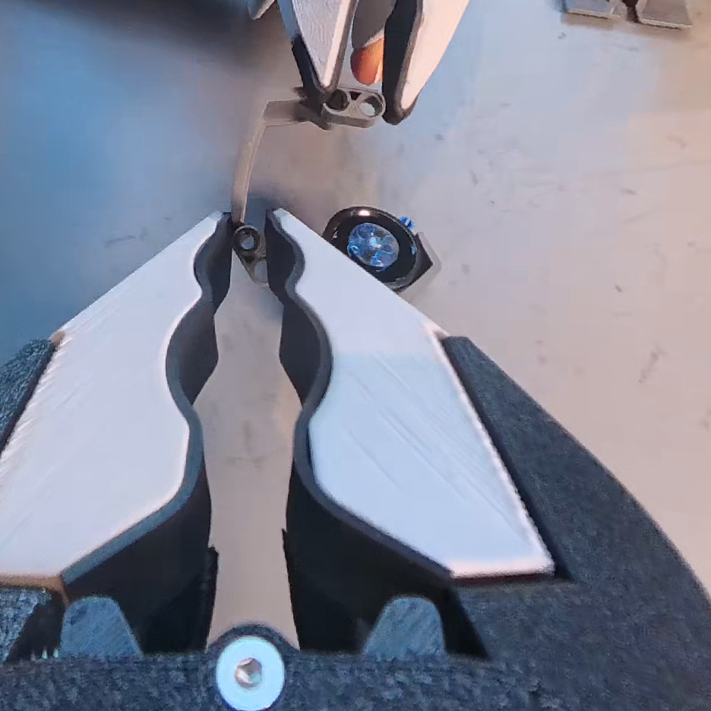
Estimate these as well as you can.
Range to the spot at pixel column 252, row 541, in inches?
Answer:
Approximately 7.1 in.
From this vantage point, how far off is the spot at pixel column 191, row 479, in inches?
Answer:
Depth: 2.9 in.
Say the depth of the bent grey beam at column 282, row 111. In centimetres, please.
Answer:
I'd estimate 14.5 cm.
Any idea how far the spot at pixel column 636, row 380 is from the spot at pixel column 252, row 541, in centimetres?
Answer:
Around 13.5 cm, point to point.
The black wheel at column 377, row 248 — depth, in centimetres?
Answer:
The camera is 17.5 cm from the black wheel at column 377, row 248.
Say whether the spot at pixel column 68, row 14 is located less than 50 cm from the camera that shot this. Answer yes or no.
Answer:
yes
